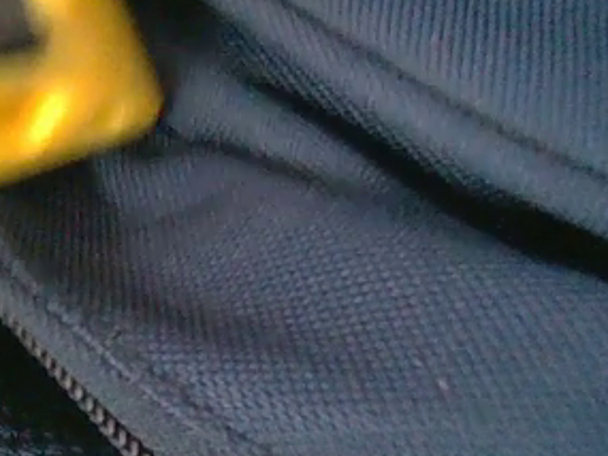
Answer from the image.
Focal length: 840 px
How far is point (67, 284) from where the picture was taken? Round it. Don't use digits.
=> Seven centimetres
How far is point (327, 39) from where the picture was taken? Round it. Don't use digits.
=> Eight centimetres
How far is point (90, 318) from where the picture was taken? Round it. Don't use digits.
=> Seven centimetres
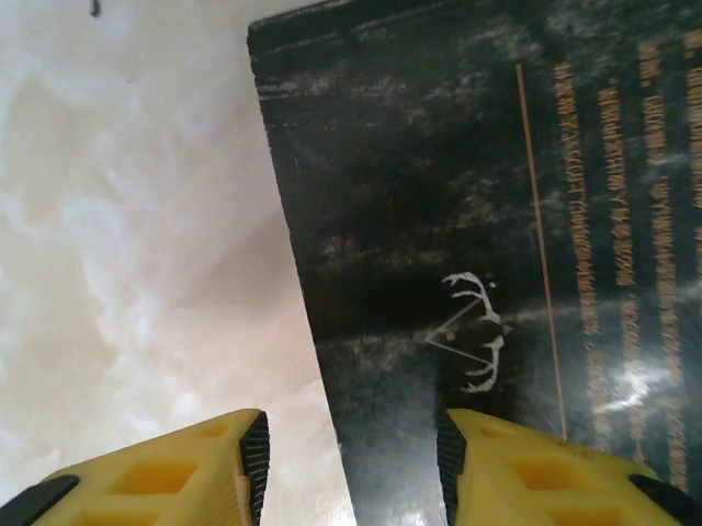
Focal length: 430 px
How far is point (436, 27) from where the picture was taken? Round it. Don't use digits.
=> Eight centimetres
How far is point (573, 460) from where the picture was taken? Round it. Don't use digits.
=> Seven centimetres
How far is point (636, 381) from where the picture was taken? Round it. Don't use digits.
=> Nine centimetres
